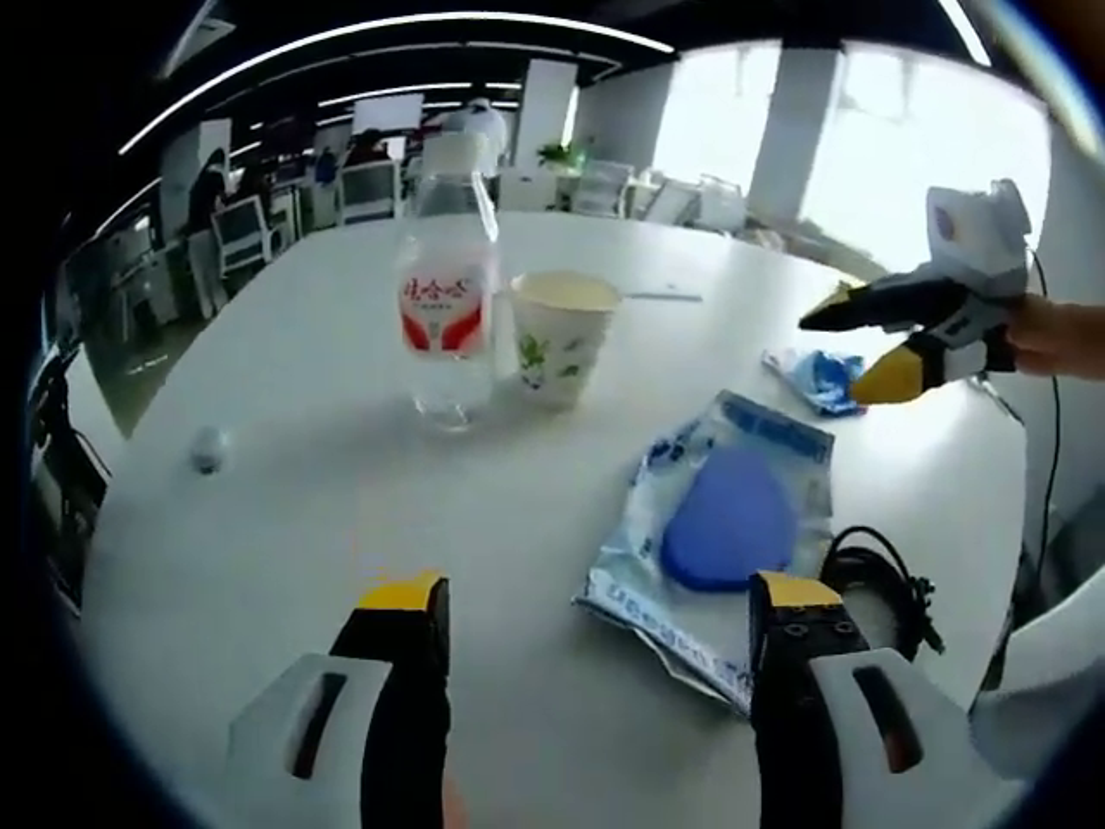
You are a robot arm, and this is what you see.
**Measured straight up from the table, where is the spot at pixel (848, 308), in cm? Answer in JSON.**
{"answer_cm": 11.9}

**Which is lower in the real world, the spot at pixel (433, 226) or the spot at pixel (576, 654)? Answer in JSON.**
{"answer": "spot at pixel (576, 654)"}

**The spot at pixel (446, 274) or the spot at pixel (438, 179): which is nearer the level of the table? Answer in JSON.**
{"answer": "spot at pixel (446, 274)"}

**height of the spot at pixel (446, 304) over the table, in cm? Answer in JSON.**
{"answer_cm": 9.2}

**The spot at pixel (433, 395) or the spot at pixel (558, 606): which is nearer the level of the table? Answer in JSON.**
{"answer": "spot at pixel (558, 606)"}

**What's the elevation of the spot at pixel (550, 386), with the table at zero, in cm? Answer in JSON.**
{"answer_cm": 2.2}

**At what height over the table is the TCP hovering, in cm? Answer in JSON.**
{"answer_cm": 4.6}

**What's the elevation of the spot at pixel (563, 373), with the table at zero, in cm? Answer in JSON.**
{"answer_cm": 3.4}

